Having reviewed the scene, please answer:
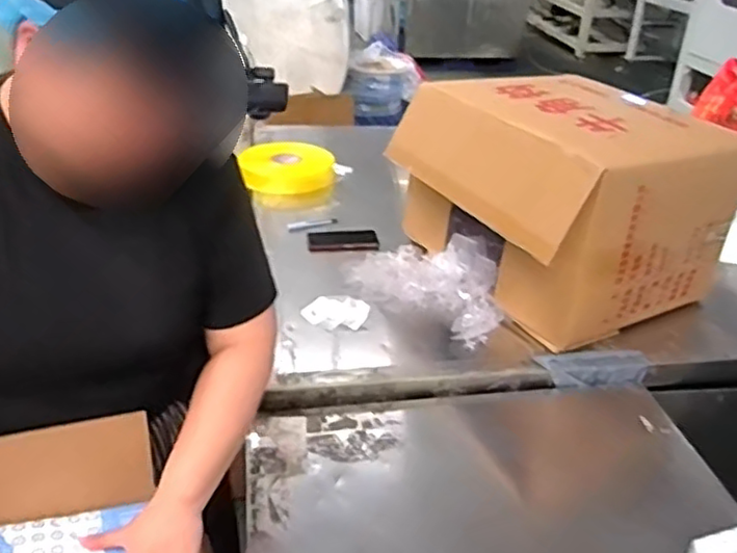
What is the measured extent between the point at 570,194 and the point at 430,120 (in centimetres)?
40.3

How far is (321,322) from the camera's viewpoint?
1.311m

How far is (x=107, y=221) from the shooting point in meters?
0.765

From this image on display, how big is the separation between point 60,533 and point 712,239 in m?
1.218

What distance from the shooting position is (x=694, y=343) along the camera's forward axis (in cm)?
127.0

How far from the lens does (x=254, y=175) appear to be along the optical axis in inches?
72.91

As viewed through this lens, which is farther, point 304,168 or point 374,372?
point 304,168

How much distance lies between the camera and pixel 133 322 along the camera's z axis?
807 millimetres

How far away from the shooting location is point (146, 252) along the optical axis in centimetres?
79.1

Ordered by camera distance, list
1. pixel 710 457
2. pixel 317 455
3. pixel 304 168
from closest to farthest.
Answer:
pixel 317 455 < pixel 710 457 < pixel 304 168

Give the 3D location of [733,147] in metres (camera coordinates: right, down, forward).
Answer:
(0.648, -0.230, 1.161)

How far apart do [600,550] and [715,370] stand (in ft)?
1.337

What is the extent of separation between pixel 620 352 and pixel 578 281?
0.625 feet

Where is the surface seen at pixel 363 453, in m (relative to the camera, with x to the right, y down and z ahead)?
(-0.008, 0.280, 1.060)

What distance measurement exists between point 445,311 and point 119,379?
691 millimetres

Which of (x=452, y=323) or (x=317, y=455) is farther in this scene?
(x=452, y=323)

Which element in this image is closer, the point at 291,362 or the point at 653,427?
the point at 653,427

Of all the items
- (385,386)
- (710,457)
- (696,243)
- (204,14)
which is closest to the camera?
(204,14)

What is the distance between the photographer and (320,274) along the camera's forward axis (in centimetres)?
145.6

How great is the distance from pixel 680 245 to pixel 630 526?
51.9cm

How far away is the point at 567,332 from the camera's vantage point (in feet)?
4.020

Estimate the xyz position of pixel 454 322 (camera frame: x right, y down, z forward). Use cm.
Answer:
(17.0, 9.1, 130.8)

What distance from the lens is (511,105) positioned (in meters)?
1.304
